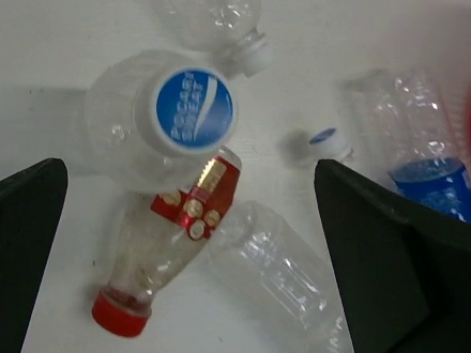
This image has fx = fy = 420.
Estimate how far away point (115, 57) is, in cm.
32.8
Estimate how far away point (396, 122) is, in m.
0.413
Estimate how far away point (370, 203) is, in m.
0.099
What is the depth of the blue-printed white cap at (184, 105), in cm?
12.4
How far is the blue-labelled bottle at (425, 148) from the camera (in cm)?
37.3
